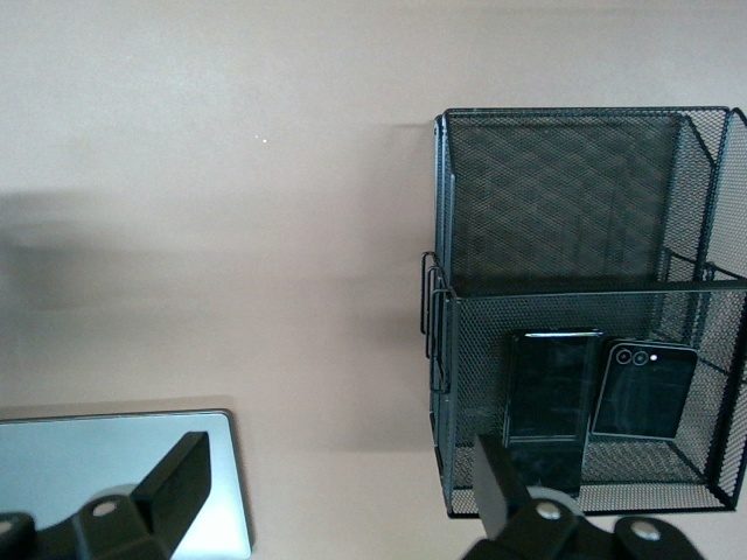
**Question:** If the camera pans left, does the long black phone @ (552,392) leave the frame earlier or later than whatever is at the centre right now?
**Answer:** earlier

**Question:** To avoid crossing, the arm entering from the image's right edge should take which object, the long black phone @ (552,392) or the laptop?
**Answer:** the long black phone

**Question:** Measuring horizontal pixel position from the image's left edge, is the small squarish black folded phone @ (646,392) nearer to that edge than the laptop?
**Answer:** no

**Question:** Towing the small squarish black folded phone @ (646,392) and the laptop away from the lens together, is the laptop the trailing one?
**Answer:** no

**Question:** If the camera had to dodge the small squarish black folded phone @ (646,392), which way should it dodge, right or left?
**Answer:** left

